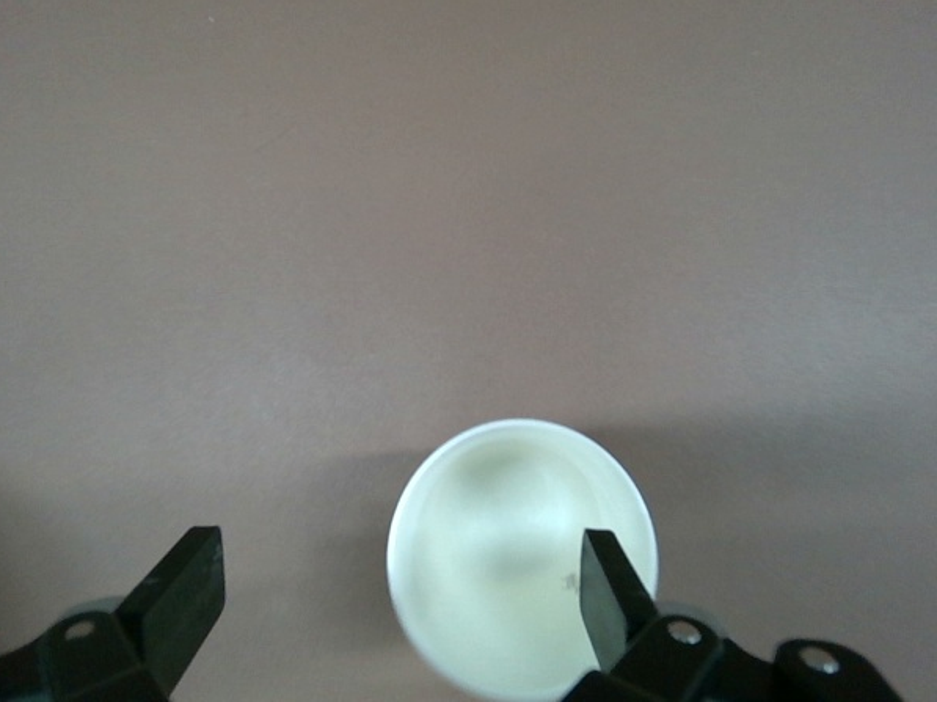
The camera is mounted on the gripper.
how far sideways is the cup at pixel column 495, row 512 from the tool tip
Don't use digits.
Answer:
Three centimetres to the right.
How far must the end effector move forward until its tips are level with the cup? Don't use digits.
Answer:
Five centimetres.
